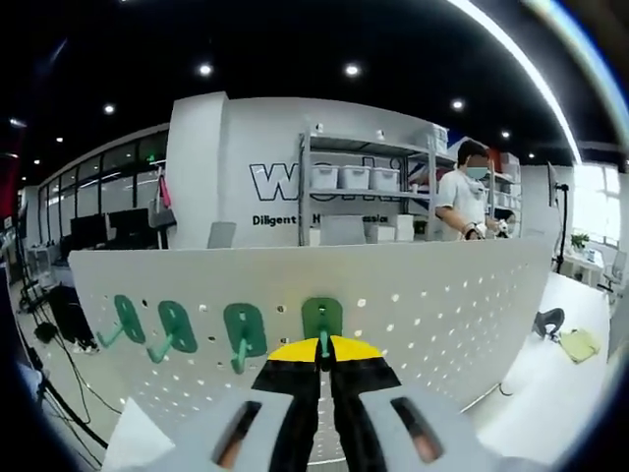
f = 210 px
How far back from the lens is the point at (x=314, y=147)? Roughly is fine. 222 centimetres
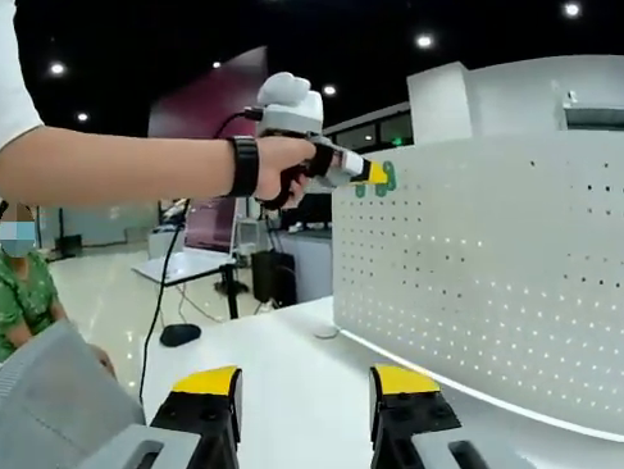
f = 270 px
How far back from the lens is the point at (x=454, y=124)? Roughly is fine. 228 centimetres
